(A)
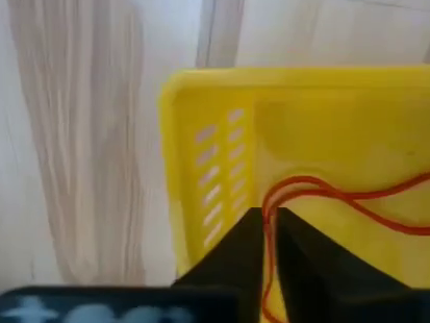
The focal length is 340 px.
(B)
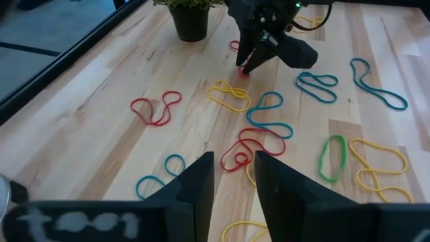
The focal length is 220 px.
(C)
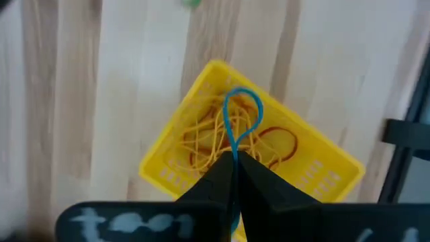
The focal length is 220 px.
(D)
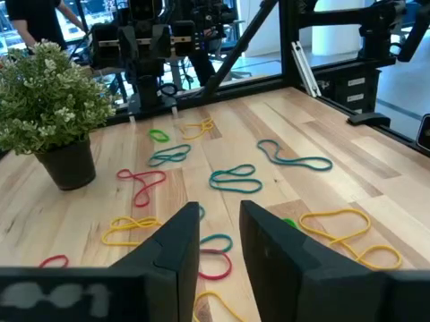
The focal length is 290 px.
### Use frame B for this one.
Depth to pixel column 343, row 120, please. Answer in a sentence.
It's about 32.7 cm away.

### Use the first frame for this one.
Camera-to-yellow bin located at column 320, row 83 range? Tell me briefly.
7.5 cm from the camera.

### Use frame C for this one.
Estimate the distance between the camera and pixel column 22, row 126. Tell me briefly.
Estimated at 23.8 cm.

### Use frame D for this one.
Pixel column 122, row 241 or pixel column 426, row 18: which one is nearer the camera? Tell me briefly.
Pixel column 122, row 241, it seems.

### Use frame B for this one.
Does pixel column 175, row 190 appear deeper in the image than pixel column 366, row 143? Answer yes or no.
no

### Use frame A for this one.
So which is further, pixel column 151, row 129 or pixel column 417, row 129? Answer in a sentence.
My answer is pixel column 151, row 129.

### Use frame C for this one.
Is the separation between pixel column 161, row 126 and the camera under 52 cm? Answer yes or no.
yes

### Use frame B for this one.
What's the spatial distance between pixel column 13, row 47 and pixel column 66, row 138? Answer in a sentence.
My estimate is 252.8 cm.

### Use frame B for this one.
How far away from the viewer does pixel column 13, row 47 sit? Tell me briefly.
203.9 cm.

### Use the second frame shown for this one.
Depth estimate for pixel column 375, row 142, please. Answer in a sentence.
It's roughly 30.0 cm from the lens.

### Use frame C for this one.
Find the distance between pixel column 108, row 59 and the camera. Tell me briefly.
Estimated at 22.5 cm.

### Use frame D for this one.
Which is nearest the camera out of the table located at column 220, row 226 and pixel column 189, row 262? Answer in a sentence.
Pixel column 189, row 262 sits closer.

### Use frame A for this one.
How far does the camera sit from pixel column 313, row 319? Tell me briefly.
6.6 cm.

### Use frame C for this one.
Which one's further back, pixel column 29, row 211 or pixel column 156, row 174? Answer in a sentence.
Pixel column 29, row 211 lies farther out.

